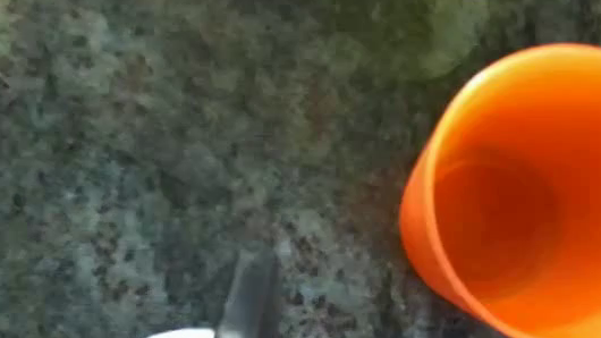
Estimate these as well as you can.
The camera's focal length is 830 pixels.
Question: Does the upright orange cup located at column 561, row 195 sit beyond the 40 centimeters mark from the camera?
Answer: No

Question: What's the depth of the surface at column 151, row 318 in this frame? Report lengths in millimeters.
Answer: Depth: 269 millimeters.

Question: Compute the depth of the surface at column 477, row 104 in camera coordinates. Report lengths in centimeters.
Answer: I'd estimate 22.1 centimeters.

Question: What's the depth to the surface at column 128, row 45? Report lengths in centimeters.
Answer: I'd say 28.2 centimeters.

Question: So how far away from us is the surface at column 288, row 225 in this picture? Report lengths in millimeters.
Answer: Around 277 millimeters.

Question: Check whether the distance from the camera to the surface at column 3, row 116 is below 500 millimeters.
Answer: Yes

